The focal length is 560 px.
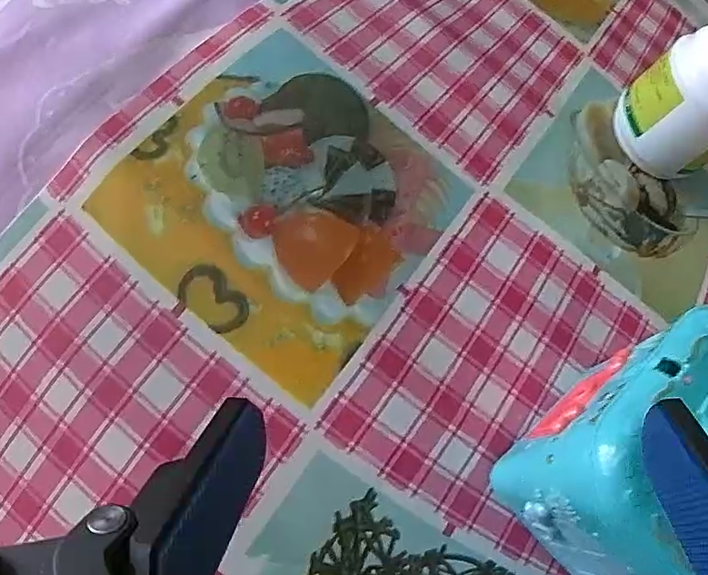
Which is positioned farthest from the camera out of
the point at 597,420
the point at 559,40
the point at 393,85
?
the point at 559,40

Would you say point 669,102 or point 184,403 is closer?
point 184,403

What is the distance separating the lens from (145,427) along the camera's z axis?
0.168 metres

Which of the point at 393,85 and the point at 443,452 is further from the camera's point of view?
the point at 393,85

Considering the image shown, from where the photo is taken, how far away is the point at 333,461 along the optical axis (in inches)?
7.02

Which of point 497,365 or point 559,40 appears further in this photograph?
point 559,40

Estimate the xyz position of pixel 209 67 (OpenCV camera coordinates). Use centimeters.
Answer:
(-6.1, -8.6, 20.7)

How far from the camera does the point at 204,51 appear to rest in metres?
0.209

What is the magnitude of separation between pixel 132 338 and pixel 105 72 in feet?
0.353

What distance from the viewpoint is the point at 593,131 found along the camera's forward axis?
0.251 m

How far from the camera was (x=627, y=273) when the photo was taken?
0.226m

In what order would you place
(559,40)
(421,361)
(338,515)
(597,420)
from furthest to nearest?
(559,40), (421,361), (338,515), (597,420)

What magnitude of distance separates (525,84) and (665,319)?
0.130 m

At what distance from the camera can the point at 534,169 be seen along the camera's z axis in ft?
0.764

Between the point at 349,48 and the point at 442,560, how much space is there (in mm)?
206

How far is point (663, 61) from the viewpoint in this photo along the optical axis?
0.210 metres

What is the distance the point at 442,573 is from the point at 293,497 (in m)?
0.057

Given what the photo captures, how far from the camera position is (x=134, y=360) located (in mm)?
173

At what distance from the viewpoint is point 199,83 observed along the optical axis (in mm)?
205

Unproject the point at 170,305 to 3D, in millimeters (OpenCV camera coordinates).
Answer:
(-62, 7, 181)

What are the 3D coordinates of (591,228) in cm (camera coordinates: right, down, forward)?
(10.4, -2.6, 22.9)

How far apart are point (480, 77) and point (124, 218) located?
6.52 inches

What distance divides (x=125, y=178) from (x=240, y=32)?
0.080m
